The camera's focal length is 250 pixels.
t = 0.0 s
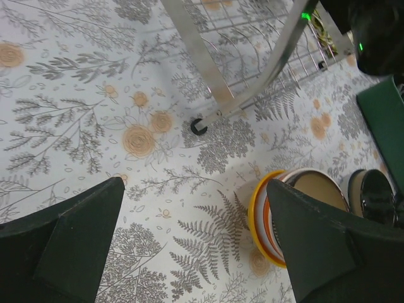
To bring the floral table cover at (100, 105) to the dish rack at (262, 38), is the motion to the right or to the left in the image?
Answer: right
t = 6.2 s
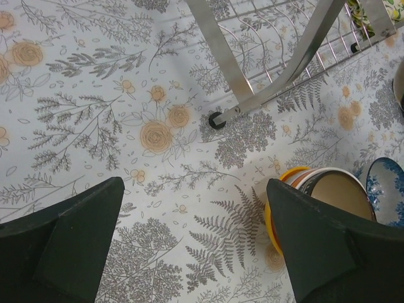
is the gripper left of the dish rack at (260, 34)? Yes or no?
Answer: yes
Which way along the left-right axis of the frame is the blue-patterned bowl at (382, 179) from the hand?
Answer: right
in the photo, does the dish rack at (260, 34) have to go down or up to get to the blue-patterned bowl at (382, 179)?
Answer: down
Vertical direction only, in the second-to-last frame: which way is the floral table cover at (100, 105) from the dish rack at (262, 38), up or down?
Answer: down
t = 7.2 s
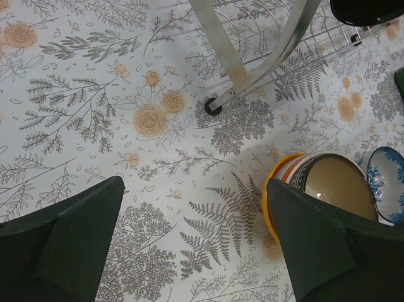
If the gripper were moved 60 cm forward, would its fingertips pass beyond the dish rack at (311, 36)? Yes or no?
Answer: yes
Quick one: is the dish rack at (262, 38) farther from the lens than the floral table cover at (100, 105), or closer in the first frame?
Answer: farther
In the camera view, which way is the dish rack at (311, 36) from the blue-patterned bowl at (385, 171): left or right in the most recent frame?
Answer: left
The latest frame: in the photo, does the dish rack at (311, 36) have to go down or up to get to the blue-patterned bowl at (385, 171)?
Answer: down
